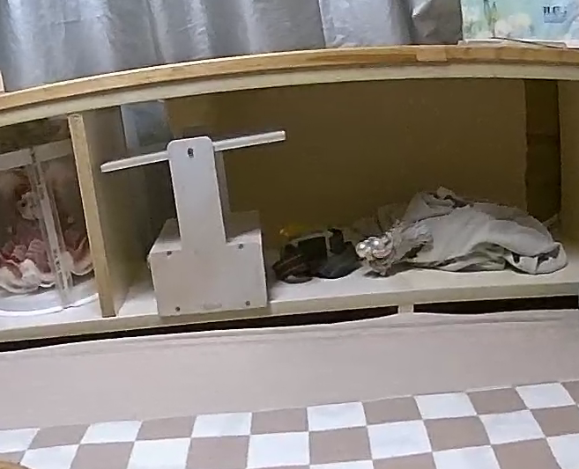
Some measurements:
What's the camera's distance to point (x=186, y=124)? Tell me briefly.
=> Relative to the camera, point (x=186, y=124) sits at a depth of 96.1 centimetres.
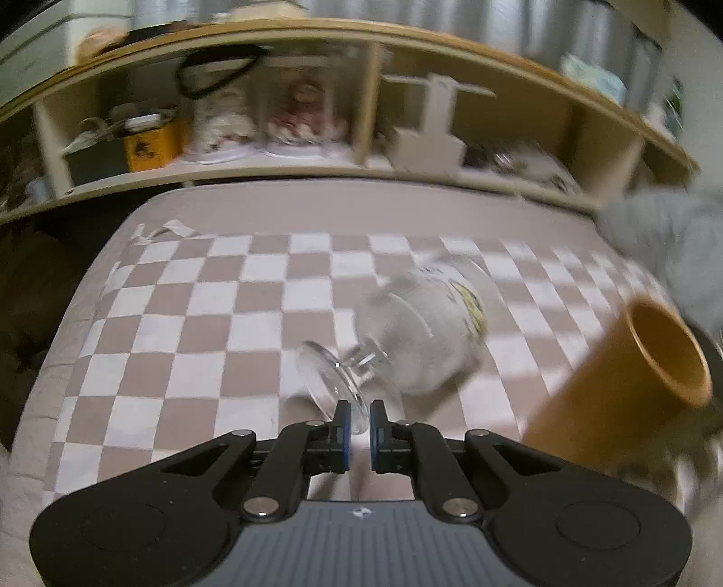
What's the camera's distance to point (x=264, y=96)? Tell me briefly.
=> Relative to the camera, point (x=264, y=96) sits at a depth of 55.1 centimetres.
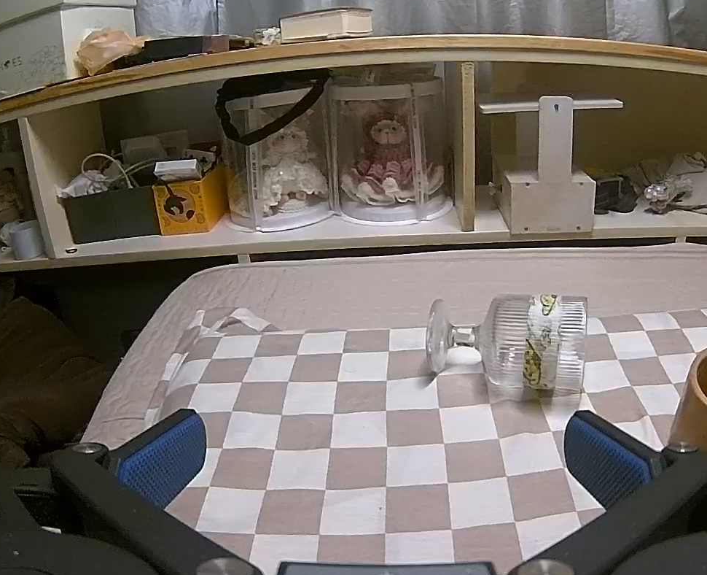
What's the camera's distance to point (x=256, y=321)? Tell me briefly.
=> Relative to the camera, point (x=256, y=321) sits at a depth of 59.5 centimetres.
